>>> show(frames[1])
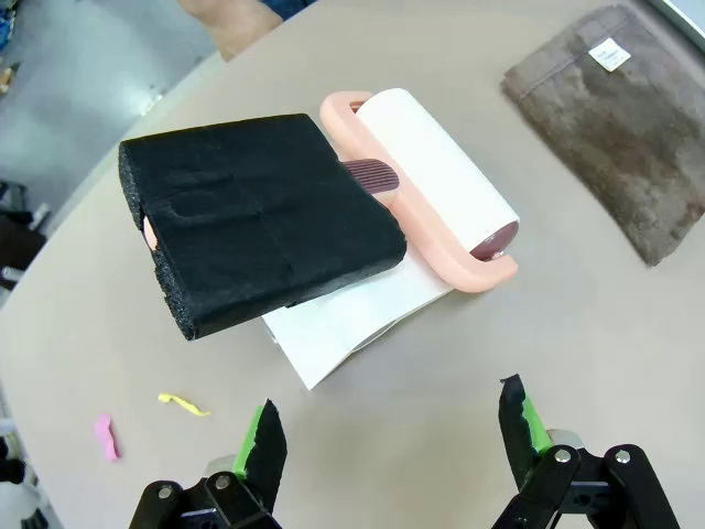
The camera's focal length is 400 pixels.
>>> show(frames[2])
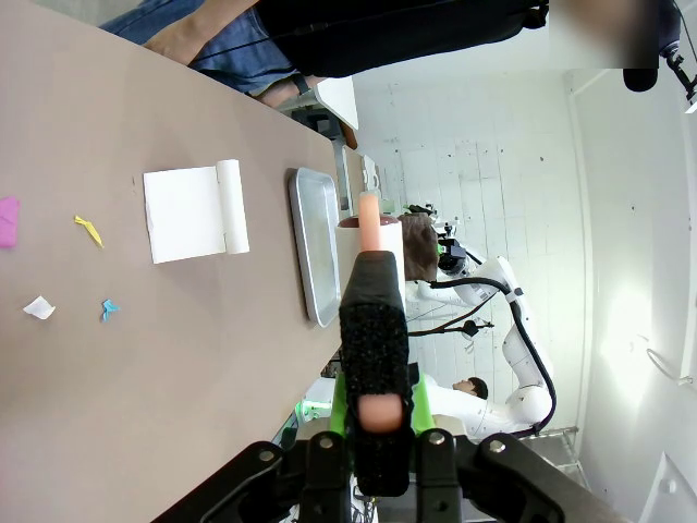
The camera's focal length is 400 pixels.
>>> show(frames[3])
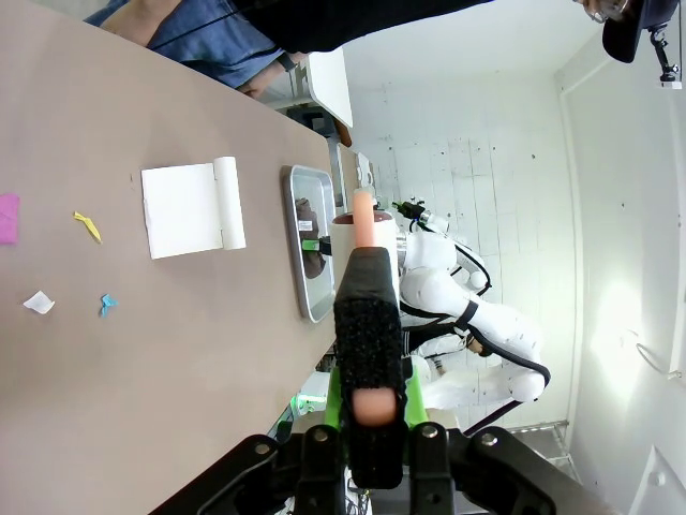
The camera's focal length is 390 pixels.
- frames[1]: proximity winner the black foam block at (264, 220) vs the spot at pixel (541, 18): the black foam block at (264, 220)
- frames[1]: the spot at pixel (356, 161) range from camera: 18 cm
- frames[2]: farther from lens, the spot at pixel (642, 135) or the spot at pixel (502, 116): the spot at pixel (502, 116)
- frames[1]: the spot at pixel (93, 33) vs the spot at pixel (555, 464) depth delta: 81 cm
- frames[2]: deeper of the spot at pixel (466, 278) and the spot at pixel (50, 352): the spot at pixel (466, 278)
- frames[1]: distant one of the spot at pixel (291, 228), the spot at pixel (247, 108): the spot at pixel (247, 108)
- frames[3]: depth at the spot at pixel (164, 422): 39 cm
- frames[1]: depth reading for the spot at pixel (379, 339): 24 cm
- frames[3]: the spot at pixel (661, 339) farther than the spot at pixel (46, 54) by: 153 cm
